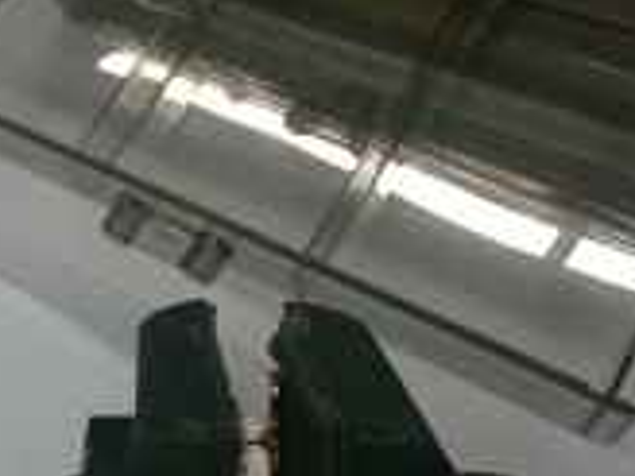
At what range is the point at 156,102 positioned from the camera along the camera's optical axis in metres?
0.30

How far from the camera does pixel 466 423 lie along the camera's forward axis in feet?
0.76

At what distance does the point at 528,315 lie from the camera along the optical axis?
24.6 cm

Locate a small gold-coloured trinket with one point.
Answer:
(265, 439)

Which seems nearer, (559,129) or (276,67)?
(559,129)

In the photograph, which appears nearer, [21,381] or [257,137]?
[21,381]

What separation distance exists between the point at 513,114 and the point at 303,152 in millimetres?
73

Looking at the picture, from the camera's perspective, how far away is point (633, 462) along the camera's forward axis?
0.23 m

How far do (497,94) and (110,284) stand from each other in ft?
0.41

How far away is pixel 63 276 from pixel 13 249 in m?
0.02

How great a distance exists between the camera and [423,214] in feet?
0.87

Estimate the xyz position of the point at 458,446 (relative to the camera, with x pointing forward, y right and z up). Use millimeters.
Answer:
(228, 37, -56)

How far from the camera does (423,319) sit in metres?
0.19

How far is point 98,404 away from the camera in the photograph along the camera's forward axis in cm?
23.8

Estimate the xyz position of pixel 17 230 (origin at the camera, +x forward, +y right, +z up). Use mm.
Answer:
(272, -100, 3)

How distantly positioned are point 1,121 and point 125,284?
0.07 m

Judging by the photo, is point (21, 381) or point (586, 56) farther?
point (21, 381)

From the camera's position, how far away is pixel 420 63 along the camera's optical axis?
23.9cm
